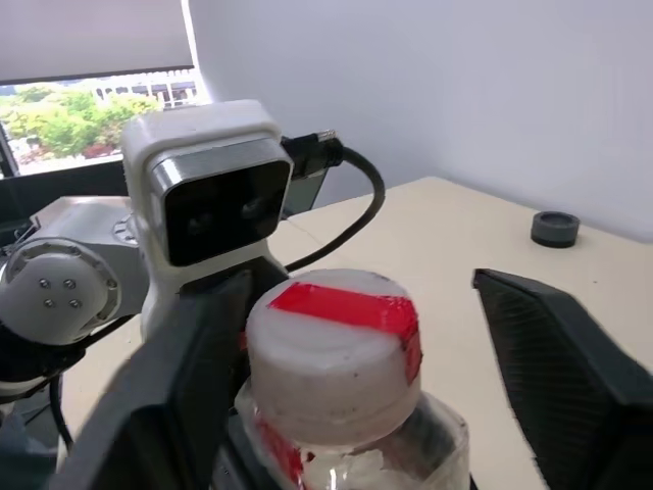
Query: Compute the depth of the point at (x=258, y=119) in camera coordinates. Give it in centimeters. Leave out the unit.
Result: 12.5
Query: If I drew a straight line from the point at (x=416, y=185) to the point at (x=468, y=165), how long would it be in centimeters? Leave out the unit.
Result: 11.0
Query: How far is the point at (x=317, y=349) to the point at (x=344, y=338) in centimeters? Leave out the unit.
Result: 0.6
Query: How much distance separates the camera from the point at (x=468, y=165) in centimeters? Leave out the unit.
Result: 81.1
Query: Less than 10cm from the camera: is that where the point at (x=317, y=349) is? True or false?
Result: True
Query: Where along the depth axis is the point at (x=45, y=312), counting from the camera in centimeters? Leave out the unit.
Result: 19.7
